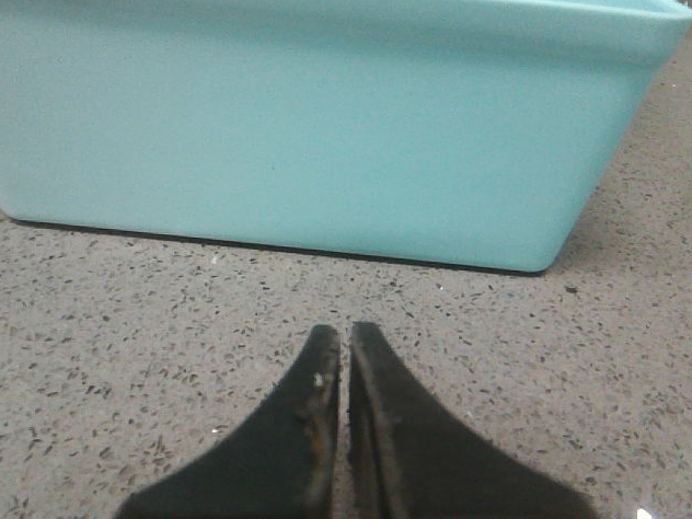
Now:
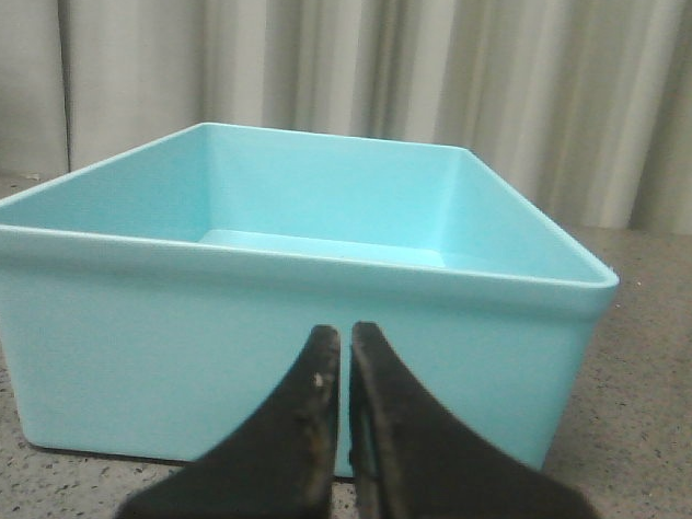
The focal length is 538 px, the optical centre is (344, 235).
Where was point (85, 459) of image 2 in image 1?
[71, 232]
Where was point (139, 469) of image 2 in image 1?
[131, 243]
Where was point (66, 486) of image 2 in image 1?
[51, 257]
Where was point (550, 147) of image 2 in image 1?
out of view
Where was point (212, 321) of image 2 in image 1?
[191, 68]
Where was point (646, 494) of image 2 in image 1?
[669, 275]
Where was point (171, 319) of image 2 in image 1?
[141, 64]
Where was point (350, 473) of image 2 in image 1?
[355, 250]
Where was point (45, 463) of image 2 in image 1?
[27, 236]
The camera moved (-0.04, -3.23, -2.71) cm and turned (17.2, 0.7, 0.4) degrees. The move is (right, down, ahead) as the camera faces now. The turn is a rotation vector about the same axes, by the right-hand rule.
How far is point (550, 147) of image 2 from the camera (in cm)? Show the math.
In image 1: out of view, so can't triangulate
Depth ≈ 66.2 cm
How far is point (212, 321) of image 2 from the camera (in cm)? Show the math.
In image 1: (191, 68)
Lens distortion: small
With the camera's turn undone = (191, 68) rotated by (-17.2, -0.7, -0.4) degrees = (190, 235)
Shift in y = 235 − 321 = -86 px
Pixels from centre = 235 − 235 = 0 px
Depth = (focal length × move down − pixels from centre × move ahead) / shift = (538 × (-3.23) − 0 × (-2.71)) / (-86) = (-1737.74 − 0) / (-86) = -1737.74 / (-86) = 20.2 cm
